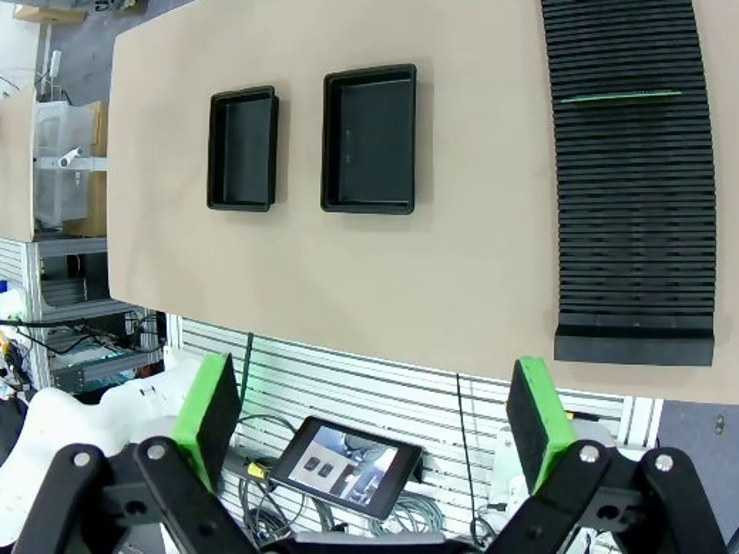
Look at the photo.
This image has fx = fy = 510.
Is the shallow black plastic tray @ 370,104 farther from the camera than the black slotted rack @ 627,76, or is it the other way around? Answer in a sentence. It would be the shallow black plastic tray.
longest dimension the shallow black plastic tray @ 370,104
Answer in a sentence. It measures roughly 19.0 centimeters.
